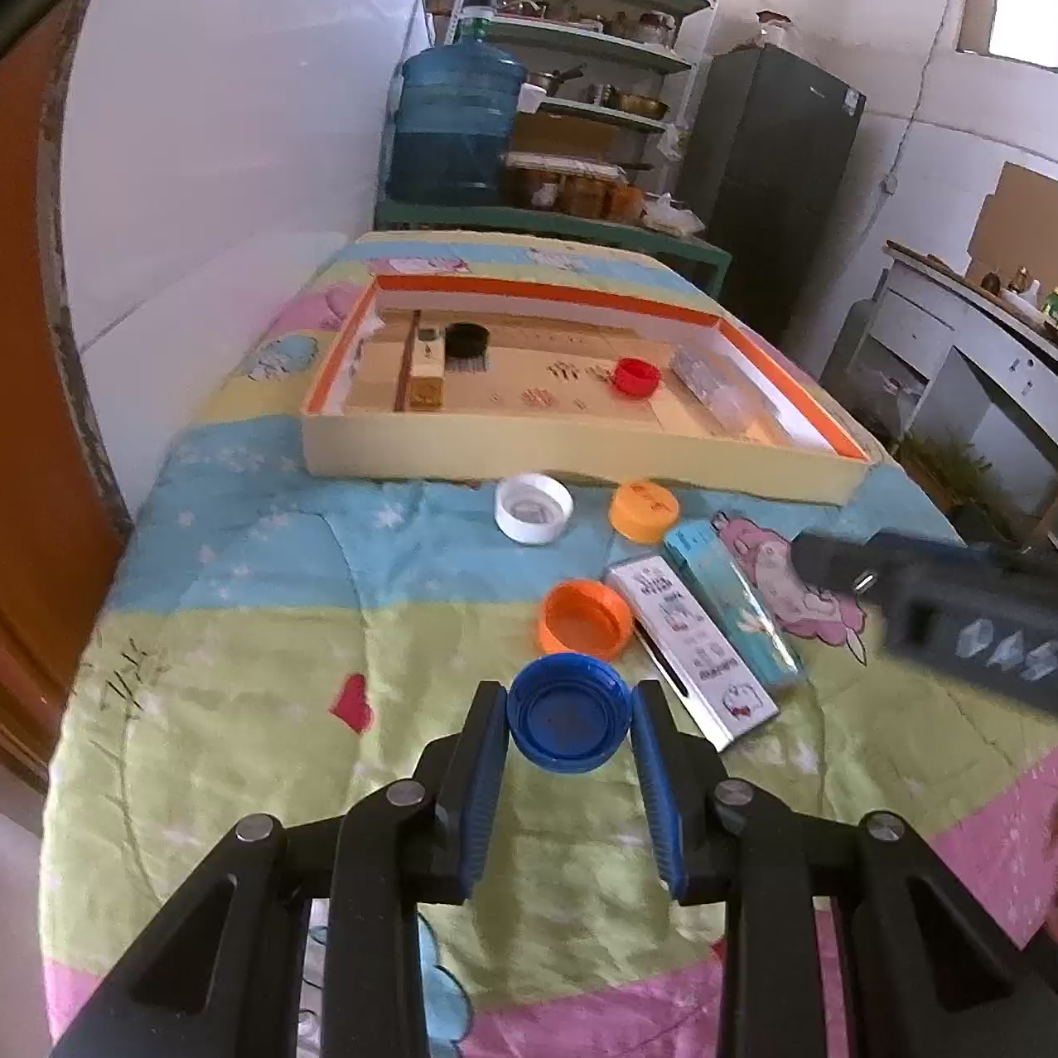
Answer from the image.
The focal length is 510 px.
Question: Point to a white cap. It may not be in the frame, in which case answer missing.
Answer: <534, 506>

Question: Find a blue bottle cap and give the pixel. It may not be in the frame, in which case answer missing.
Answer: <571, 712>

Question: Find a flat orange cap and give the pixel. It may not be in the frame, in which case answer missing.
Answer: <642, 506>

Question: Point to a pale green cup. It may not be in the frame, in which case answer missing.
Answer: missing

